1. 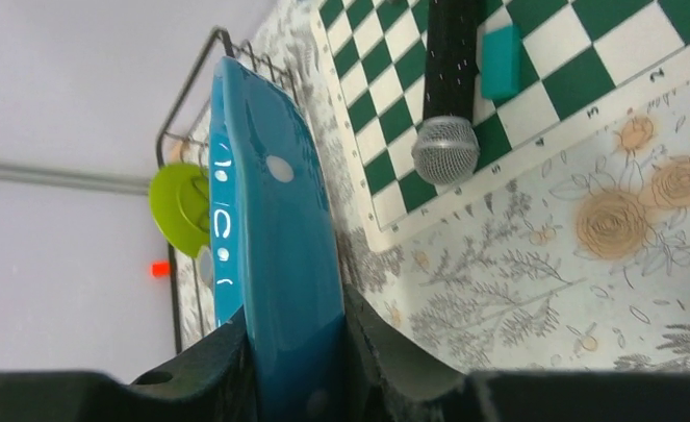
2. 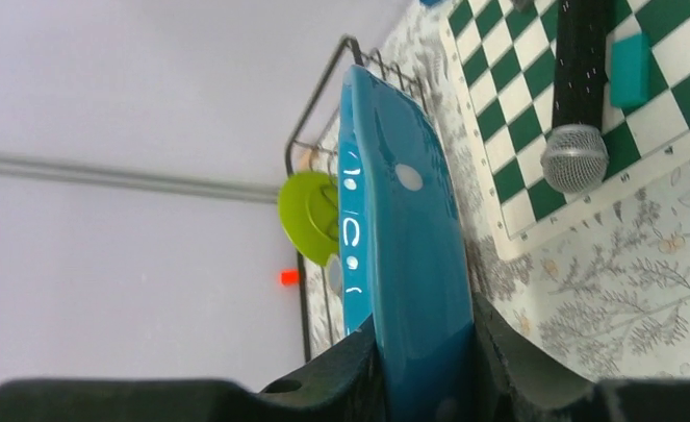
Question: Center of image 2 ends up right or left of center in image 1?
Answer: left

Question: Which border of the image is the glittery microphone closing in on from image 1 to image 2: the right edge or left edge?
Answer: right edge

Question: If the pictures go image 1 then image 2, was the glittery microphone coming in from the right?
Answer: no

